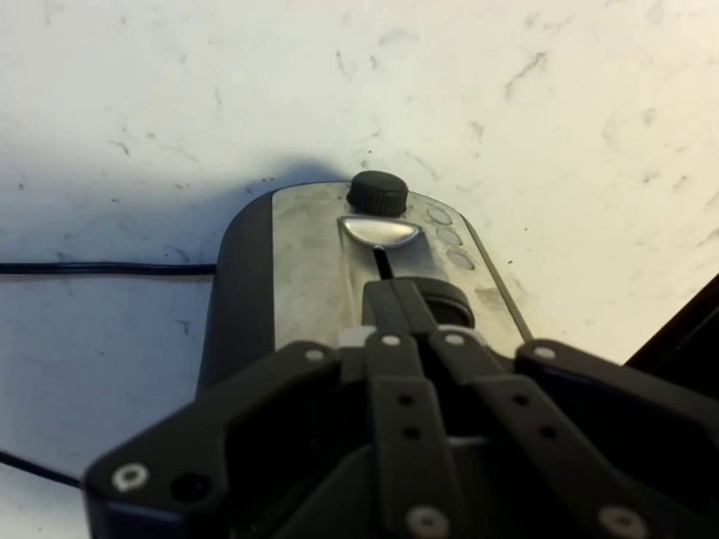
Say which is nearer to the lens: the black knob or the silver end panel.

The silver end panel

Quick one: is the black knob under 6.2 cm wide? Write 1 for yes and 0 for no.

1

For the log: distance between the black knob at (378,194) and the silver end panel at (311,277)?

6.4 cm

